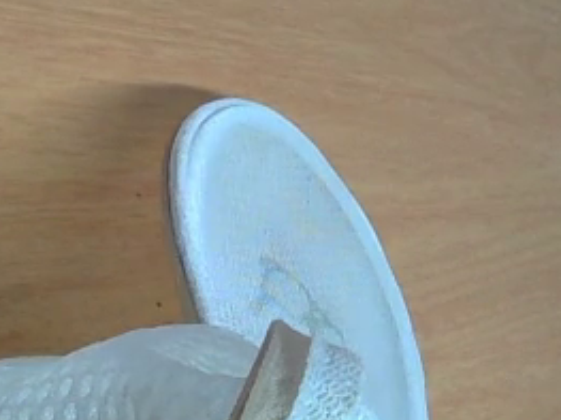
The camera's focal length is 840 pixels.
[request] Report the depth value at pixel (x=367, y=278).
[reply] 13.1 inches.
[request] How far away does pixel (x=331, y=158) sit from the point where this was shot?
[reply] 14.2 inches.
[request] Compute the norm of the vector from pixel (x=331, y=158) to pixel (x=150, y=60).
[reply] 3.8 inches.
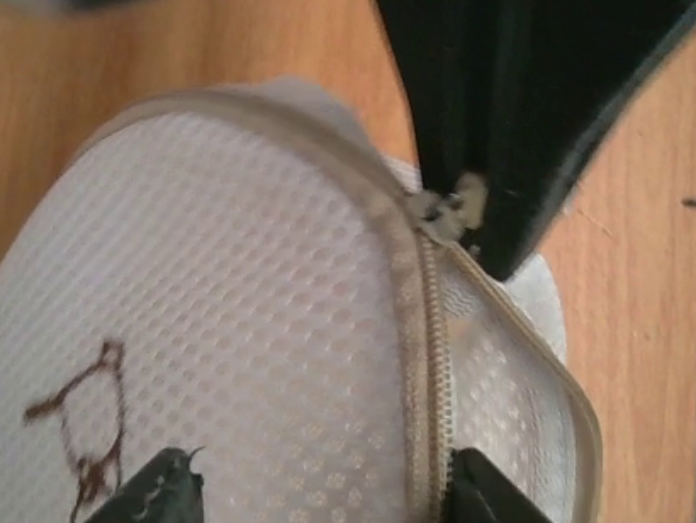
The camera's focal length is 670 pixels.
[request] Report the depth value at pixel (x=630, y=289).
[reply] 10.5 inches.
[request] How far away does pixel (x=588, y=85) sit from the point where this was shot?
[reply] 3.1 inches.
[request] Compute the norm of the vector from pixel (x=396, y=303) to pixel (x=207, y=291).
[reply] 1.7 inches.
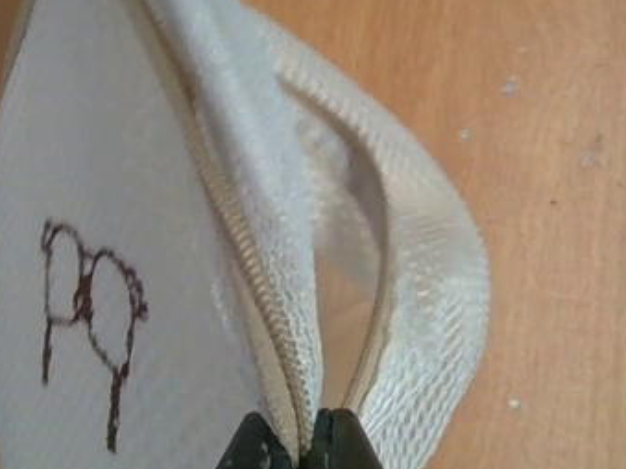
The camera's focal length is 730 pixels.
[request] Report the depth value at pixel (x=567, y=76).
[reply] 12.6 inches.
[request] How far away does pixel (x=529, y=281) sit from the point where this was shot?
[reply] 12.2 inches.
[request] Compute the norm of the vector from pixel (x=484, y=165) to pixel (x=586, y=100).
[reply] 2.2 inches.
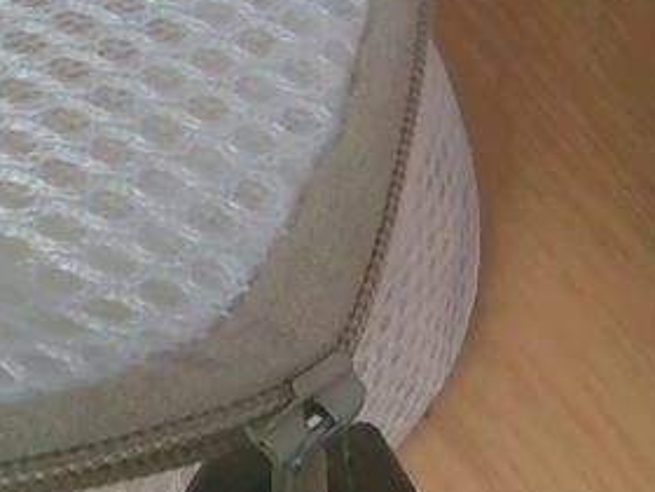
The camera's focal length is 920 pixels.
[request] Report the depth value at pixel (x=302, y=80).
[reply] 3.5 inches.
[request] How far away does pixel (x=569, y=240) sit from the point where this was shot?
[reply] 7.5 inches.
[request] Compute the norm of the vector from pixel (x=302, y=80) to pixel (x=499, y=26).
[reply] 4.9 inches.
